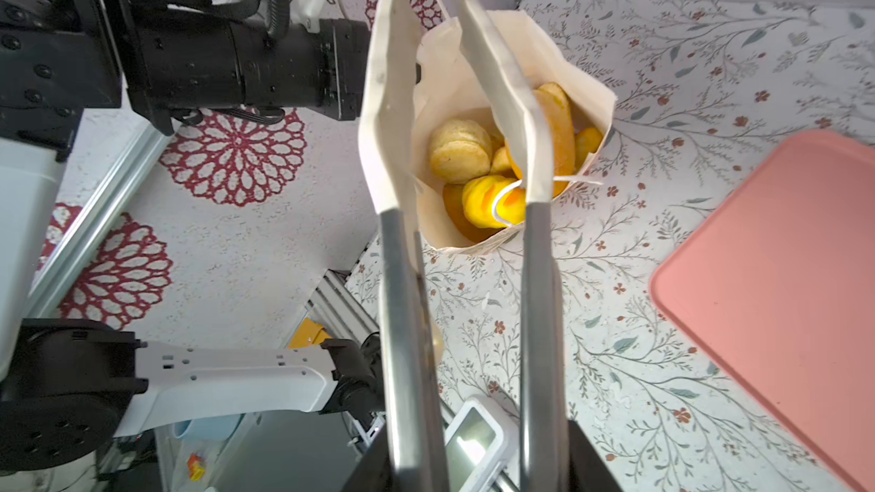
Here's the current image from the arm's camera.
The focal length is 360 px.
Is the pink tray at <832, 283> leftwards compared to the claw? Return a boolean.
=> false
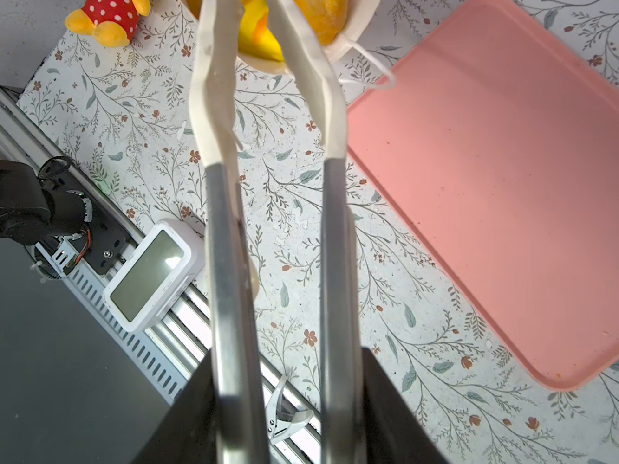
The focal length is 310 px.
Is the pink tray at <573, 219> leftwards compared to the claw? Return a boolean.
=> false
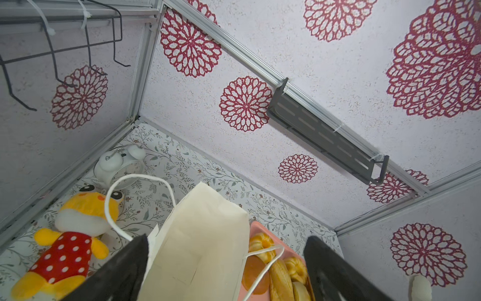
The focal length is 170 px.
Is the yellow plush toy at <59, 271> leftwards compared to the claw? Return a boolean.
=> true
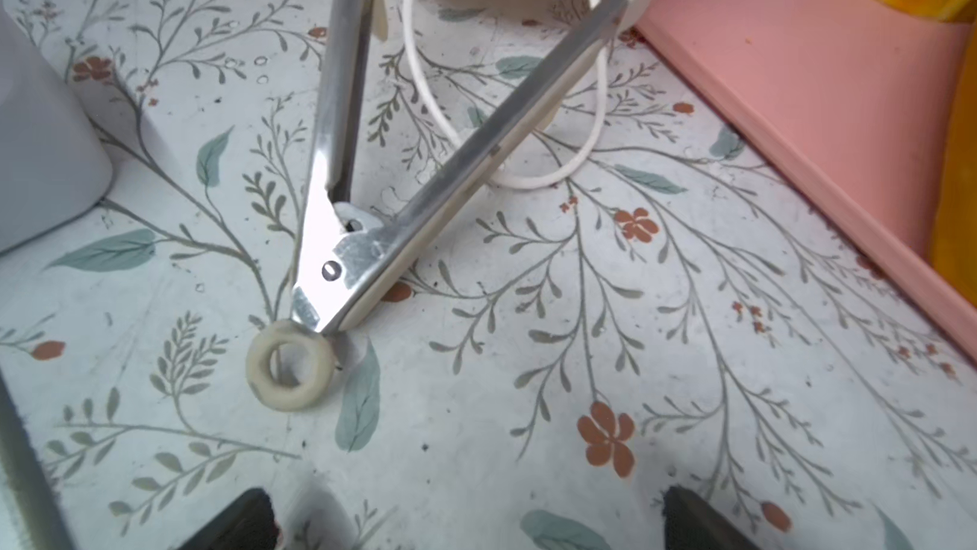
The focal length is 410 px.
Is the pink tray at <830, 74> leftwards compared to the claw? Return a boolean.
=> false
